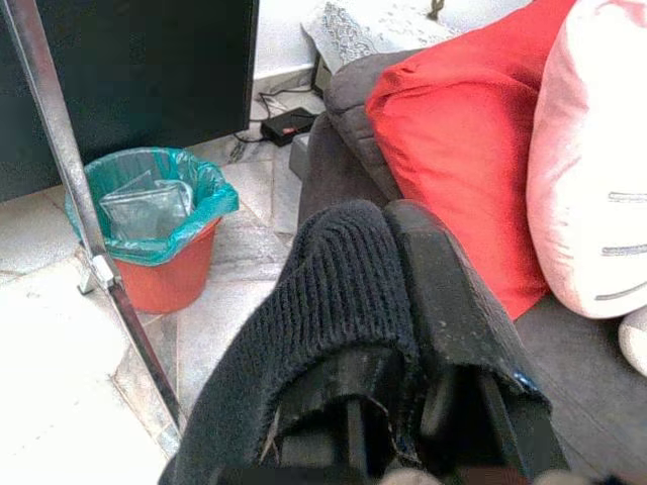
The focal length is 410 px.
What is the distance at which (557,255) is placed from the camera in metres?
0.406

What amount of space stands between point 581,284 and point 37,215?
1.112 meters

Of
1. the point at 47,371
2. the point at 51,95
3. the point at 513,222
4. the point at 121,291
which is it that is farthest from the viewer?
the point at 47,371

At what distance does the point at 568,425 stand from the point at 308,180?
492 millimetres

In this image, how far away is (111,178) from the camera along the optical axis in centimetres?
77.9

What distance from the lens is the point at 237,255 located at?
3.339 ft

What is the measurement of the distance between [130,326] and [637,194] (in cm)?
62.0

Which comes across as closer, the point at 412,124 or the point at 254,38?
the point at 412,124

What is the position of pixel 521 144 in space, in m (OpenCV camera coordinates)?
(0.204, -0.094, 0.422)

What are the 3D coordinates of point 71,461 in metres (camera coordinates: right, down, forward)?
(-0.413, 0.367, 0.659)

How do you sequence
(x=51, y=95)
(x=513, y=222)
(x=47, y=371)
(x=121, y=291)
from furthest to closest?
1. (x=47, y=371)
2. (x=121, y=291)
3. (x=513, y=222)
4. (x=51, y=95)

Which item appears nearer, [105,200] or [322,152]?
[322,152]

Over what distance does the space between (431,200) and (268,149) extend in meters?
0.996

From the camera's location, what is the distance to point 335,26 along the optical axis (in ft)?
4.280

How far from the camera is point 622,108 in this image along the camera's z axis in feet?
1.117

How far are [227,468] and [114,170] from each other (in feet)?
2.706

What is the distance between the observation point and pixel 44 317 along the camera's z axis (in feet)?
2.666

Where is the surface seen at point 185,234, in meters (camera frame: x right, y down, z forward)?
(-0.228, -0.002, 0.667)

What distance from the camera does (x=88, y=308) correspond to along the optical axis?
0.843 metres

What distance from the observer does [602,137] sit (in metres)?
0.353

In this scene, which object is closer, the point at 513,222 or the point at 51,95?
the point at 51,95

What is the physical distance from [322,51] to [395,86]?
1.102 m

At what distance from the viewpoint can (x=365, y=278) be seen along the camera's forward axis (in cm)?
6.2
